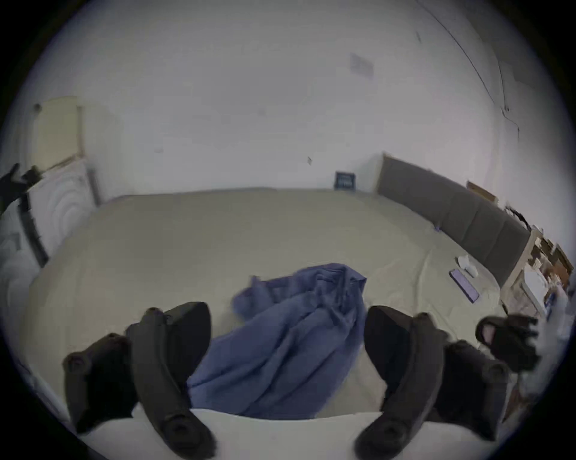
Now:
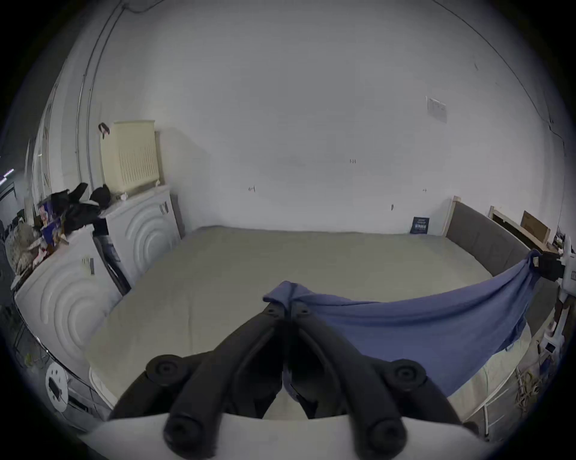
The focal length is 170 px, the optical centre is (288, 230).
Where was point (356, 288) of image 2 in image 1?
[250, 231]
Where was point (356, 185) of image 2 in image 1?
[267, 137]
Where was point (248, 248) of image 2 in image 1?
[149, 207]
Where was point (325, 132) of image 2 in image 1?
[234, 86]
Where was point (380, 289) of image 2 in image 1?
[282, 232]
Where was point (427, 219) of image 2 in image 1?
[352, 175]
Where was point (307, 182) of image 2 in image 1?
[214, 137]
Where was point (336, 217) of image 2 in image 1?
[246, 173]
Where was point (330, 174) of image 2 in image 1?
[238, 127]
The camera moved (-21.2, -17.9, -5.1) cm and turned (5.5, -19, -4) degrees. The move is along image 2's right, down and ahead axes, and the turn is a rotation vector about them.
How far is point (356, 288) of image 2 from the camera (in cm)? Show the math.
In image 1: (250, 231)
Lens distortion: too large to triangulate
Estimated depth ≈ 63.3 cm
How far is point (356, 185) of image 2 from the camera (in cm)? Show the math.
In image 1: (267, 137)
Lens distortion: too large to triangulate
Estimated depth ≈ 101.2 cm
